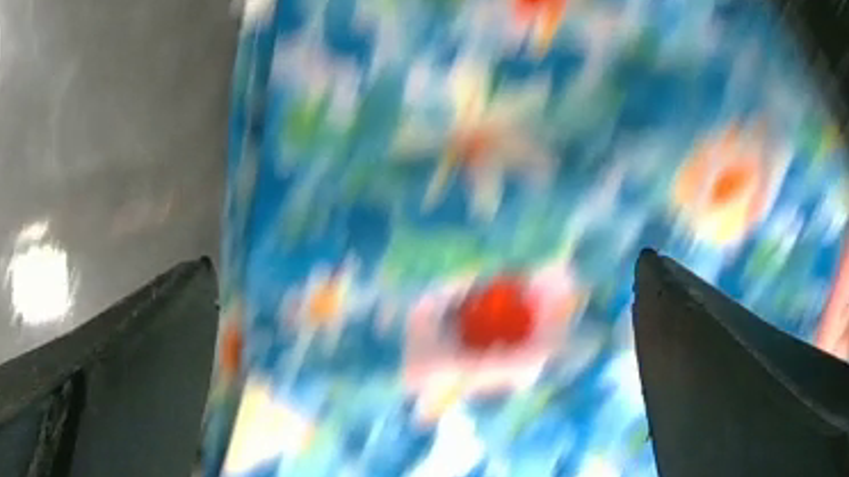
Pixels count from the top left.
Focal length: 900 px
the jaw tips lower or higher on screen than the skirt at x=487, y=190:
lower
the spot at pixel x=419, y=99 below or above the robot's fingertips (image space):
above
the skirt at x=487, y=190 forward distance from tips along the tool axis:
5.5 centimetres
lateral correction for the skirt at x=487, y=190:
right
